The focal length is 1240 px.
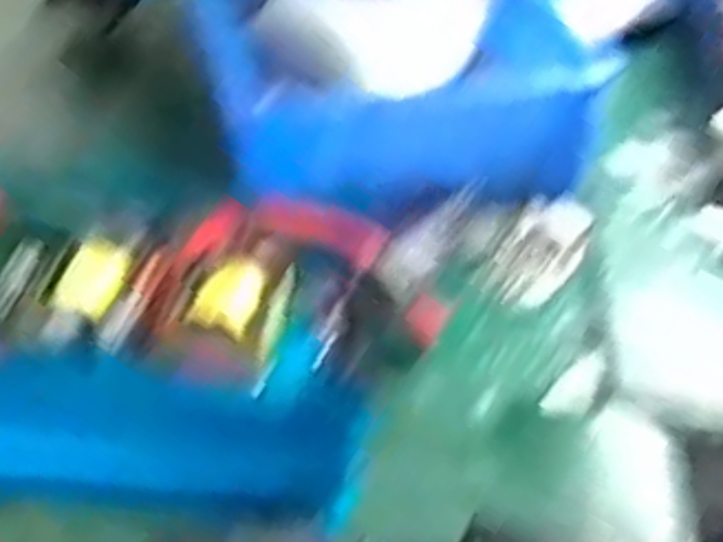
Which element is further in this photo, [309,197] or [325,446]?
[309,197]

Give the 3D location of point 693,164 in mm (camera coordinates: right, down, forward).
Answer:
(191, -62, 707)

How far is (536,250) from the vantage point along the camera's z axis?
664 millimetres

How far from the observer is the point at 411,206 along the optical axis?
672 mm

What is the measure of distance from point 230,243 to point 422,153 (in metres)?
0.155

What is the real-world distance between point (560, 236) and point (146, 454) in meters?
0.266

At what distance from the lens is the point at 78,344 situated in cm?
51.6

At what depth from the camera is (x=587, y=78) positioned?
666mm

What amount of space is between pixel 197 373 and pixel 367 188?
194 mm

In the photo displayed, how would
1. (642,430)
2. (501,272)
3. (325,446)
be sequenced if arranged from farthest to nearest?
(501,272) → (642,430) → (325,446)

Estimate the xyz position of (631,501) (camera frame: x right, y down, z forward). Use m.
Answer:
(0.118, 0.101, 0.539)

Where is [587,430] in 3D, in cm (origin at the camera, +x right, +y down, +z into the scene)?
(10.2, 7.2, 55.9)

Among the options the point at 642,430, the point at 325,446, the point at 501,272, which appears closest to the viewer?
the point at 325,446

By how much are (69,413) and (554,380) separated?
0.713 feet

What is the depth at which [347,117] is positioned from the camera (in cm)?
67.3

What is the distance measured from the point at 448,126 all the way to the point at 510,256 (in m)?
0.077

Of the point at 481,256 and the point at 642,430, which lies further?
the point at 481,256

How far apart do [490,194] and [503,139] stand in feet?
0.100

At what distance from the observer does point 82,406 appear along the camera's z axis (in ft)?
1.701

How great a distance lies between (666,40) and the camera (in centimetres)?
80.3

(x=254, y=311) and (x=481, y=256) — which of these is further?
(x=481, y=256)

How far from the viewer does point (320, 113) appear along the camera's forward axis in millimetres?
673

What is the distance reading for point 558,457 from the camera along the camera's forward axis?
54.8 centimetres
